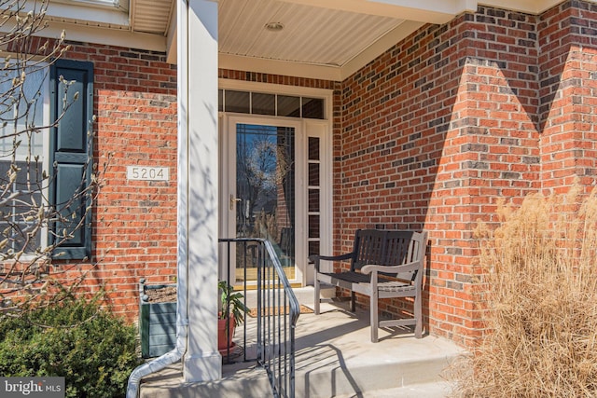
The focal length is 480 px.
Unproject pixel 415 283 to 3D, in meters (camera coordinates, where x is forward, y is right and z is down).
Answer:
(4.00, 0.97, 0.70)

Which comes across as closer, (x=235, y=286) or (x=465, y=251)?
(x=465, y=251)

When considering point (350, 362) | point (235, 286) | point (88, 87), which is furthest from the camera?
point (235, 286)

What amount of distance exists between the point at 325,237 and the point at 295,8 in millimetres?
2644

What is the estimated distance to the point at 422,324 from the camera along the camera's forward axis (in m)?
3.98

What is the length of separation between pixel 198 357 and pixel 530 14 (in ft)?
12.2

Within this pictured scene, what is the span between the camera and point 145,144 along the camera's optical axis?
4.58m

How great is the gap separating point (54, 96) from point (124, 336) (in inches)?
92.4

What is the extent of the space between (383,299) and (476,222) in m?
1.42

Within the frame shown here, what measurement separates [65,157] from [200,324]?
7.44 ft

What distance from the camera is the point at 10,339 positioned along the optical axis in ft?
9.77

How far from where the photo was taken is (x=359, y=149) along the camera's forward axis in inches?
210

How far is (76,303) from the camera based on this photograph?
13.1 feet

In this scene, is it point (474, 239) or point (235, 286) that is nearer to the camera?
point (474, 239)

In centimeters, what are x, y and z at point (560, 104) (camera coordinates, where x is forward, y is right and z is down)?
(379, 205, -74)

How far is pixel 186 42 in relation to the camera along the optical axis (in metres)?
3.12

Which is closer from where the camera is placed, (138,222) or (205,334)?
(205,334)

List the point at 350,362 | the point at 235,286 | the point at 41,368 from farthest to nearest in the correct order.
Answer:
the point at 235,286, the point at 350,362, the point at 41,368

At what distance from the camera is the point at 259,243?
348 cm

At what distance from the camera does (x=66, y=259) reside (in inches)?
169

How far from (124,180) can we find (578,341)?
150 inches

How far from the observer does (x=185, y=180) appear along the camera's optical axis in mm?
3043

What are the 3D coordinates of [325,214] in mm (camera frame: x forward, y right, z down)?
(5758, 317, 189)
